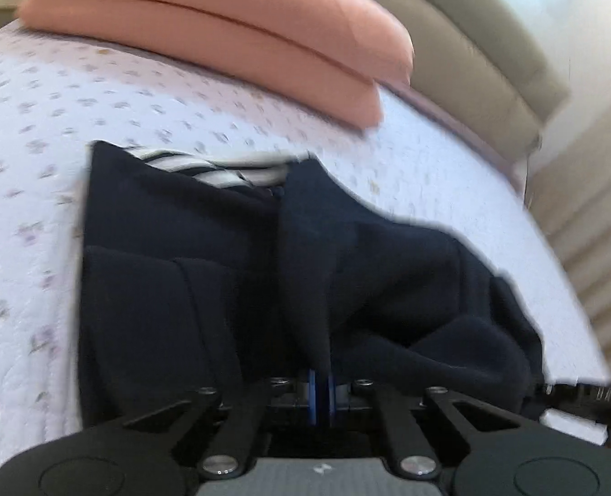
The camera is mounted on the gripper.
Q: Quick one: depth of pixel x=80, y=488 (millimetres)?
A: Close to 40 mm.
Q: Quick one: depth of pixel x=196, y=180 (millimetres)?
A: Close to 239 mm.
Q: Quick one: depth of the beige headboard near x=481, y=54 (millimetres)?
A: Close to 986 mm.
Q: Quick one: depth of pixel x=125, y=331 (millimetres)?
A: Close to 133 mm.
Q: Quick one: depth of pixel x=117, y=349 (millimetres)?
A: Close to 128 mm.
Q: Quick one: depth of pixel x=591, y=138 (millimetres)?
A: Close to 1358 mm.
